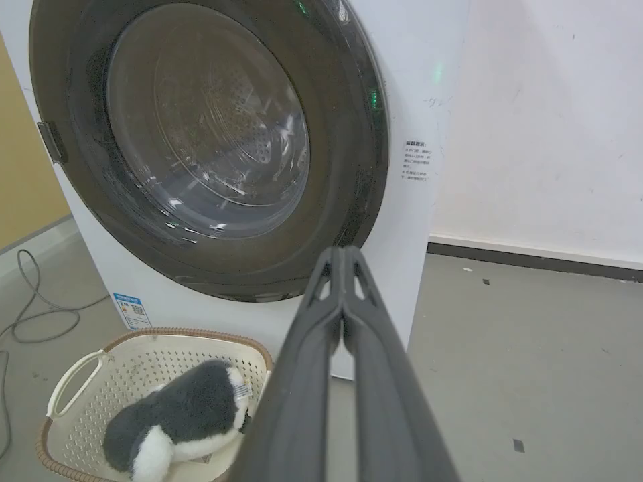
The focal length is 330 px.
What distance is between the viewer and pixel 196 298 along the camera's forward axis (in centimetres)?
61.8

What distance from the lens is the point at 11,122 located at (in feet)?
3.02

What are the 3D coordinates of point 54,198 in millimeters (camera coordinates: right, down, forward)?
(-871, -139, 1079)

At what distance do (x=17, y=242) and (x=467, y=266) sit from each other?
4.476 feet

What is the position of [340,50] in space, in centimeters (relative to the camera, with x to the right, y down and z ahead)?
(1.8, -18.0, 30.6)

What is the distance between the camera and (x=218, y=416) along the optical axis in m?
0.50

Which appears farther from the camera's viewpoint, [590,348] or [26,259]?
[26,259]

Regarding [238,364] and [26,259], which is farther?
[26,259]

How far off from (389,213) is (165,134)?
356 mm

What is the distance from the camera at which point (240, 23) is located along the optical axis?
1.097 feet

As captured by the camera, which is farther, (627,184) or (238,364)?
(627,184)

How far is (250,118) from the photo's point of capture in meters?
0.45

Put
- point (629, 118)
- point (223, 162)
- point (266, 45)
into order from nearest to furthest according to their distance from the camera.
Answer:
point (266, 45) < point (223, 162) < point (629, 118)

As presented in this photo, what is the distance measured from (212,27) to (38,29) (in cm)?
22.1

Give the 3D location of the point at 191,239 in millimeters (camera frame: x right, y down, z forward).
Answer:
(-201, -1, 514)

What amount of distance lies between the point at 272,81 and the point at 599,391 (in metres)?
0.82

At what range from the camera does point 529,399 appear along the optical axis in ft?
2.00

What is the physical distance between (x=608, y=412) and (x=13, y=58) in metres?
1.15

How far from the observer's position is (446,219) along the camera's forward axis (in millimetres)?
935

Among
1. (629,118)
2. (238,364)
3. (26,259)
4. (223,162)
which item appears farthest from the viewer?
(26,259)

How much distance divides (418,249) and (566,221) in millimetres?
672

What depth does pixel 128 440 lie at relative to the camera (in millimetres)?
474

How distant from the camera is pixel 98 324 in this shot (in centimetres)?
82.0
